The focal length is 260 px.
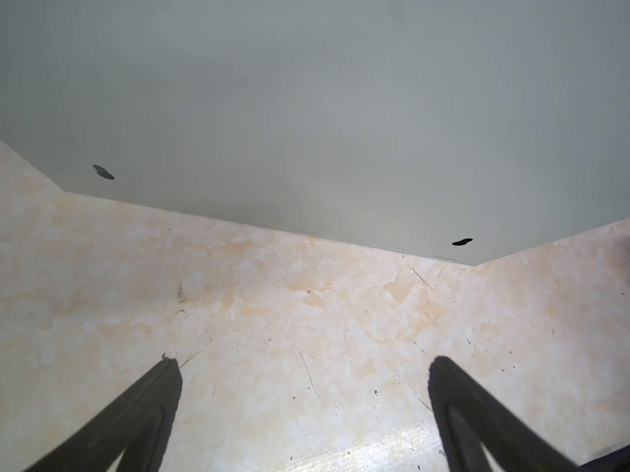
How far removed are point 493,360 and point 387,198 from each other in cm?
26.2

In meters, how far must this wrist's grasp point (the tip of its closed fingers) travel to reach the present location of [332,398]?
0.227

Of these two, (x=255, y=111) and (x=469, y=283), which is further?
(x=469, y=283)

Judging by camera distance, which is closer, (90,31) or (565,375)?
(90,31)

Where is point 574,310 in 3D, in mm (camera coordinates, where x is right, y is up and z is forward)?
(370, -99, 404)

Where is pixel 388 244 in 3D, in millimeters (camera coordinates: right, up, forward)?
(91, -9, 339)

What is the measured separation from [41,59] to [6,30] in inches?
0.60

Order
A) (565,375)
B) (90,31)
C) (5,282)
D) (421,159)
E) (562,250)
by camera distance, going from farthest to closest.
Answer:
(562,250), (565,375), (5,282), (421,159), (90,31)

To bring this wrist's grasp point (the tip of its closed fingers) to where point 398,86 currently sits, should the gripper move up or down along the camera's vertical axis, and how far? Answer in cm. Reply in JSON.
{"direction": "up", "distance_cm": 11.8}

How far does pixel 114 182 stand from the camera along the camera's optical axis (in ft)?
0.830

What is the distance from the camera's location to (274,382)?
28.1 cm

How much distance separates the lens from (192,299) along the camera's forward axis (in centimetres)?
28.5

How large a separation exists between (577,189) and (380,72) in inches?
7.18

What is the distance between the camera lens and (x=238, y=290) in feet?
0.983

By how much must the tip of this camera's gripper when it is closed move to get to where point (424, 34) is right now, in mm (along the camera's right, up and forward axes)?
(52, 127, 15)

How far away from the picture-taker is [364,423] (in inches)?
11.45

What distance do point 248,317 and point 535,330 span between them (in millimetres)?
380

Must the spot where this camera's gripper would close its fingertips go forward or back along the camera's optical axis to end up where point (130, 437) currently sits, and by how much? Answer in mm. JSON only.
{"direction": "back", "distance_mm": 25}

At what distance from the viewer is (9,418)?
0.729ft

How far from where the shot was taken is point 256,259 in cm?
31.6

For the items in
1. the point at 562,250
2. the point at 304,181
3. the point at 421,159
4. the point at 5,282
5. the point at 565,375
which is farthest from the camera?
the point at 562,250

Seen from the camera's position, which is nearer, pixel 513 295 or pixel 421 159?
pixel 421 159

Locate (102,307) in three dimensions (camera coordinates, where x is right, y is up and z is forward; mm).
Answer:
(-220, -68, 263)

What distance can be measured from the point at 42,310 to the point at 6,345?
0.115ft

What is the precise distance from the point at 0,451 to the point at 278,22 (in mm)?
372

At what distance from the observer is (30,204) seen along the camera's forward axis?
273 mm

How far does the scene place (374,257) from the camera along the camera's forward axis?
354 mm
